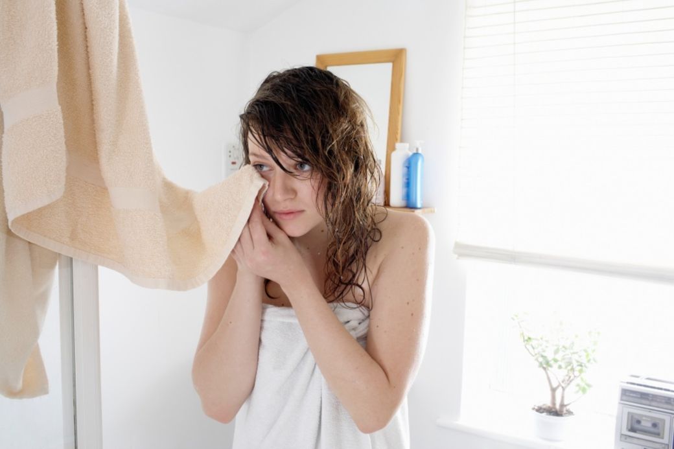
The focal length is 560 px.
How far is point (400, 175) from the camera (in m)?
2.129
